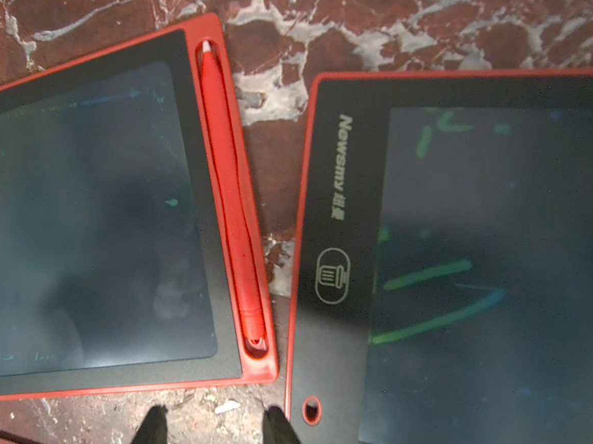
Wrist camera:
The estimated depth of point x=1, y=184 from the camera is 139 mm.
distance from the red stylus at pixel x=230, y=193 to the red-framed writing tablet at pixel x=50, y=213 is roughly 88 mm
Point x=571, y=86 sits 139 mm from the camera.
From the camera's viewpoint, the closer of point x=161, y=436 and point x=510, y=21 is point x=161, y=436.
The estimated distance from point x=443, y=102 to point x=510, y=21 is 33 mm.
